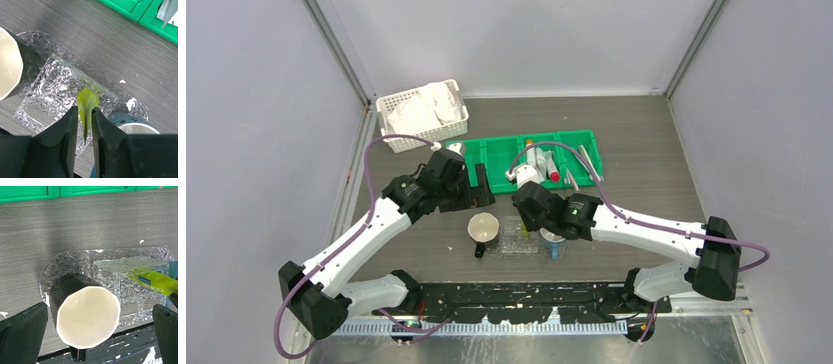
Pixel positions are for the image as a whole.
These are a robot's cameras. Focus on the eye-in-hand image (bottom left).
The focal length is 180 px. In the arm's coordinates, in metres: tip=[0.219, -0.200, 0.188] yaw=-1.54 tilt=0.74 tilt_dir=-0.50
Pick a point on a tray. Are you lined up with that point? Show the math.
Tray: at (64, 262)
Where the gripper would land, going straight down: (76, 288)
Offset right in the picture ≈ 0.011 m (measured in the arm's xy plane; from this camera angle, the point appears left of the landing spot)
Offset up in the picture ≈ 0.018 m
Picture right, in the arm's axes = (cos(yaw), sin(yaw)) = (cos(-1.54), sin(-1.54)) = (0.031, -1.000)
Picture up, in the arm's axes = (-sin(yaw), cos(yaw)) = (1.000, 0.031)
Move = offset right × picture right + offset up × picture up = 0.011 × (0.031, -1.000) + 0.018 × (1.000, 0.031) = (0.018, -0.010) m
Target = tip + move = (0.219, -0.200) + (0.018, -0.010) = (0.237, -0.210) m
Length of the move = √(0.018² + (-0.010)²) = 0.021 m
Lined up (within 0.02 m)? 0.021 ≥ 0.02, so no
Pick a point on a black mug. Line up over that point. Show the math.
Black mug: at (86, 316)
Where the gripper would land, going straight down: (76, 288)
Offset right in the picture ≈ 0.012 m
Offset up in the picture ≈ -0.039 m
Picture right, in the arm's axes = (cos(yaw), sin(yaw)) = (cos(-1.54), sin(-1.54)) = (0.031, -1.000)
Picture up, in the arm's axes = (-sin(yaw), cos(yaw)) = (1.000, 0.031)
Move = offset right × picture right + offset up × picture up = 0.012 × (0.031, -1.000) + (-0.039) × (1.000, 0.031) = (-0.039, -0.013) m
Target = tip + move = (0.219, -0.200) + (-0.039, -0.013) = (0.180, -0.213) m
Length of the move = √((-0.039)² + (-0.013)²) = 0.041 m
Lined up to begin with (within 0.02 m)? 0.041 ≥ 0.02, so no
